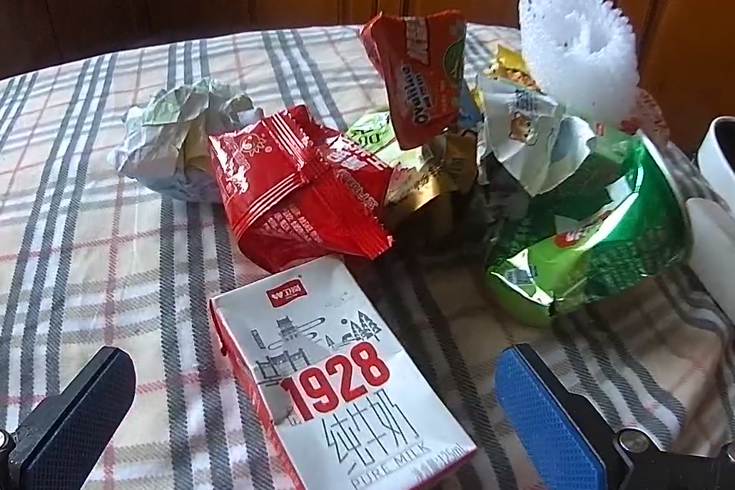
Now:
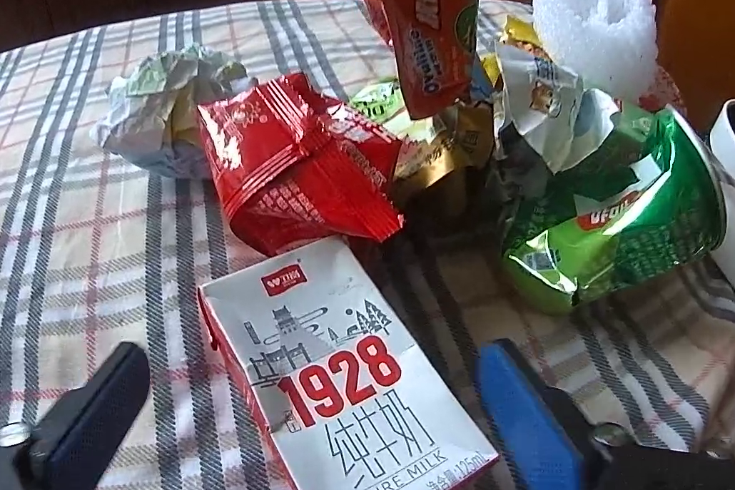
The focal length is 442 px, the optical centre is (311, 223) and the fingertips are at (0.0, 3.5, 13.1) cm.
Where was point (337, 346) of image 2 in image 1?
[333, 351]
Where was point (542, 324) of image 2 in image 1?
[524, 335]
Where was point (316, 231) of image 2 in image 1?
[315, 250]
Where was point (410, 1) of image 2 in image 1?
[401, 39]
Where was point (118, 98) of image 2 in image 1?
[134, 127]
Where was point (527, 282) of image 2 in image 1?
[508, 296]
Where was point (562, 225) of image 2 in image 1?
[541, 243]
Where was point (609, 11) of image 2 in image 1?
[591, 39]
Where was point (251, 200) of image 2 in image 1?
[257, 222]
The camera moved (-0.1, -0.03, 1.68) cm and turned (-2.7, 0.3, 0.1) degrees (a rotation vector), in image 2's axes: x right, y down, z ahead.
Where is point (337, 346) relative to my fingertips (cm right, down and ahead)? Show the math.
Match in image 1: (333, 351)
Lens distortion: small
Corrected for the turn = (333, 351) rotated by (2.7, -0.3, -0.1) degrees = (331, 329)
Shift in y = 329 - 346 = -17 px
Pixels from centre = 329 - 223 = 106 px
Depth = (focal length × move down - pixels from centre × move ahead) / shift = (442 × (-0.03) - 106 × 1.68) / (-17) = (-13.26 - 178.08) / (-17) = -191.34 / (-17) = 11.3 cm
Right of the camera = (x - centre x) × depth / focal length = (337 - 311) × 11.3 / 442 = 0.7 cm
Down from the camera = (y - centre y) × depth / focal length = (346 - 223) × 11.3 / 442 = 3.1 cm
From the fingertips = (right, down, depth) - fingertips = (0.7, 3.1, 11.3) - (0.0, 3.5, 13.1) = (0.7, -0.4, -1.8) cm
Between the fingers? yes
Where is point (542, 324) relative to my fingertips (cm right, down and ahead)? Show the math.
Match in image 1: (524, 335)
Lens distortion: too large to triangulate
Depth ≈ 14.8 cm
Right of the camera ≈ 8.8 cm
Down from the camera ≈ 3.9 cm
From the fingertips = (right, down, depth) - fingertips = (8.8, 3.9, 14.8) - (0.0, 3.5, 13.1) = (8.8, 0.4, 1.7) cm
Between the fingers? no
